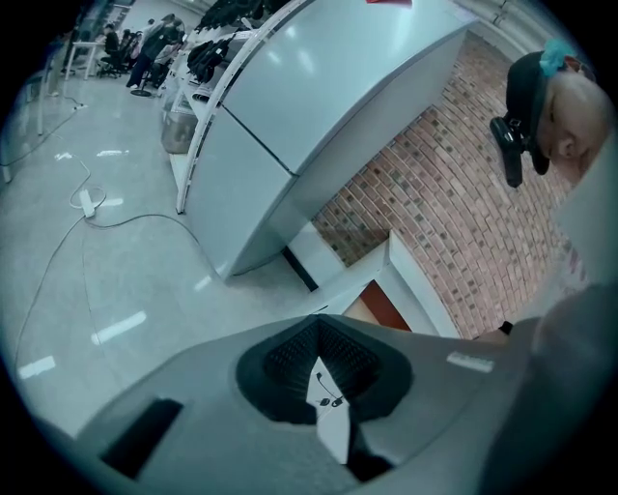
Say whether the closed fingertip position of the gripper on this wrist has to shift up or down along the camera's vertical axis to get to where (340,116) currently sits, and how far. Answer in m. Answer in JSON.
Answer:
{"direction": "up", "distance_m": 0.354}

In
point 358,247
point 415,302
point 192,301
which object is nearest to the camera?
point 415,302

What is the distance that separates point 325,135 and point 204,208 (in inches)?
24.90

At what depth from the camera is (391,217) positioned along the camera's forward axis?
2.665 feet

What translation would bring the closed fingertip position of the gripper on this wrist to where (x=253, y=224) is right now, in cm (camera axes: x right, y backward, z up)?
(-21.3, -35.9, 12.2)

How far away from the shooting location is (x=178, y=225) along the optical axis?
2.272 ft

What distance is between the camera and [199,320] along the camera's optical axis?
52.9 cm

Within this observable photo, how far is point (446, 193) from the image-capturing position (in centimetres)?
63.4

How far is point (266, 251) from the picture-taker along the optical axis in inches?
33.17

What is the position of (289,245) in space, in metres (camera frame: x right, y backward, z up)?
(-0.197, -1.134, 0.000)

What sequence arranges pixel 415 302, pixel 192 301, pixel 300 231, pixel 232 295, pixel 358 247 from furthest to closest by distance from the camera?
1. pixel 300 231
2. pixel 358 247
3. pixel 232 295
4. pixel 192 301
5. pixel 415 302

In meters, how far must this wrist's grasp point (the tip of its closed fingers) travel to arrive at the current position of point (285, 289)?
0.92

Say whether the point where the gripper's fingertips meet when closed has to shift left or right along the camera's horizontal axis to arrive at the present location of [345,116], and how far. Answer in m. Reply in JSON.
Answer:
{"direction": "right", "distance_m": 0.065}

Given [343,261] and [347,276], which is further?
[343,261]

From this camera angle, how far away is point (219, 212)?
0.54 metres

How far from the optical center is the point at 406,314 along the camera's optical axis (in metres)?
0.36

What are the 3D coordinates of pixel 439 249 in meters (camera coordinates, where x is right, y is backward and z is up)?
(0.749, -0.717, -0.029)

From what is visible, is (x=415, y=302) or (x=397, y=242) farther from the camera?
(x=397, y=242)

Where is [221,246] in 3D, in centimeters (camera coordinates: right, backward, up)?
(-41.4, -59.0, -0.4)

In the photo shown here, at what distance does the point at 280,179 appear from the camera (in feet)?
1.25

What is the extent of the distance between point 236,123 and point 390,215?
0.88 m

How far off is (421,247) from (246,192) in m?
0.95

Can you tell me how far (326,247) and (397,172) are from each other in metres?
0.66

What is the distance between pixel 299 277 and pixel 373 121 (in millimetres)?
1059

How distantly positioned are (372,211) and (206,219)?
3.008 feet

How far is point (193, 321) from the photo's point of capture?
1.668ft
